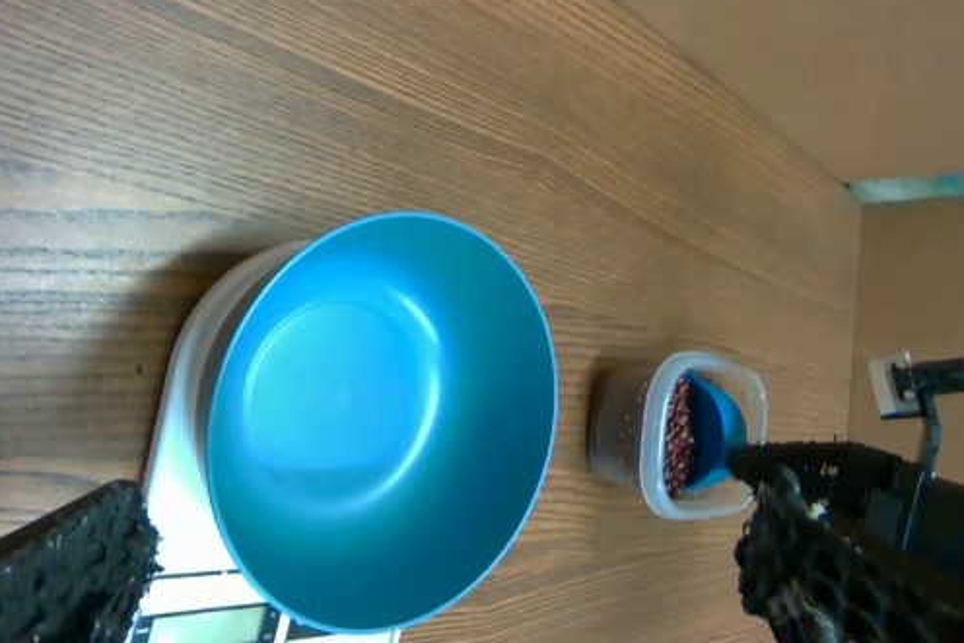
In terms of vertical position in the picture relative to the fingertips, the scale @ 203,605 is further down.
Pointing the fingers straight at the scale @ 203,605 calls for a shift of 11.6 centimeters left and 17.6 centimeters down.
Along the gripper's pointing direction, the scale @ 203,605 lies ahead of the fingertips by 12.0 centimeters.
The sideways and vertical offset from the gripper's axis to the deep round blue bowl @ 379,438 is 4.1 centimeters left and 13.1 centimeters down.
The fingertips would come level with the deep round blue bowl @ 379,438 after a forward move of 18.1 centimeters.
